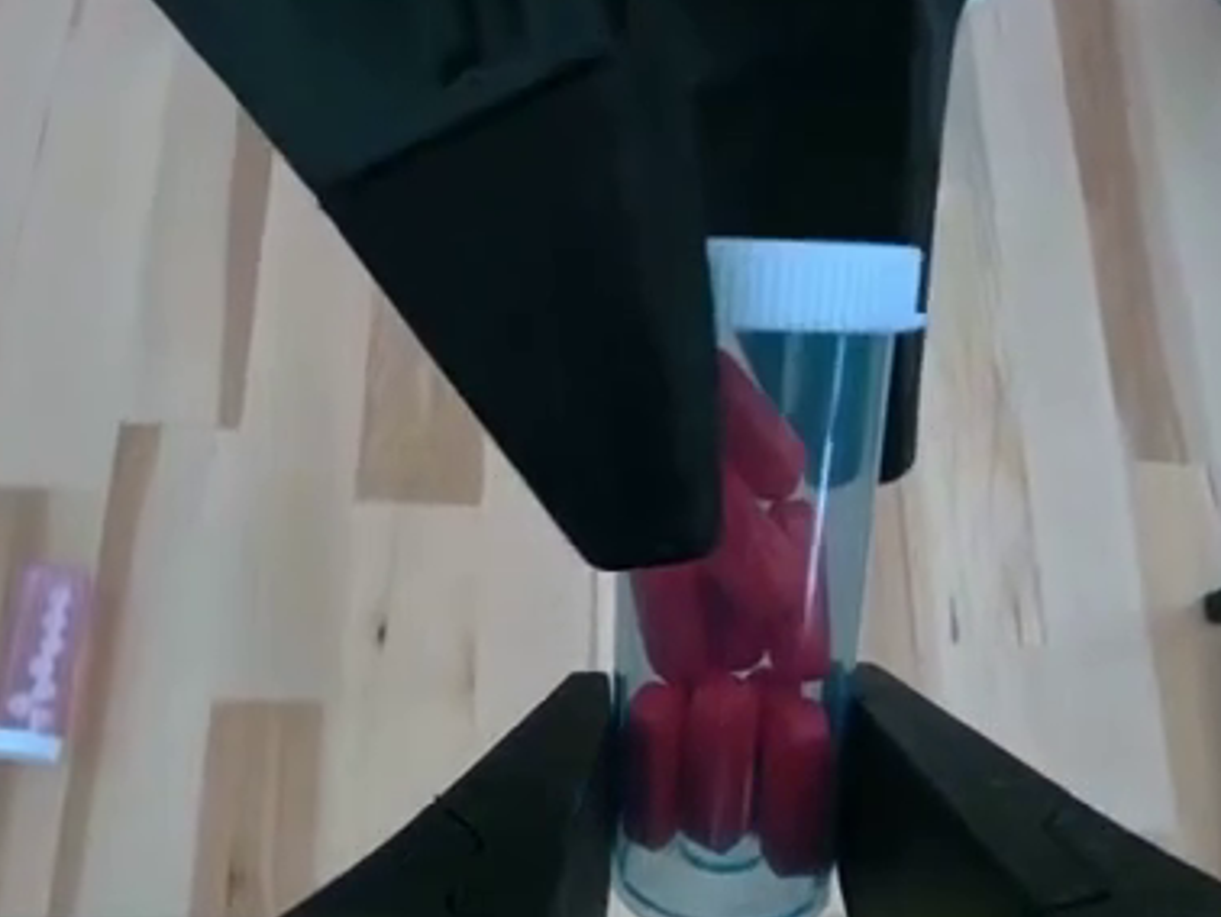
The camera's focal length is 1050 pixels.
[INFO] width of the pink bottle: 0.025 metres
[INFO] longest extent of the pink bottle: 0.068 metres
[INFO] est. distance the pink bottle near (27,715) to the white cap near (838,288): 0.337 metres
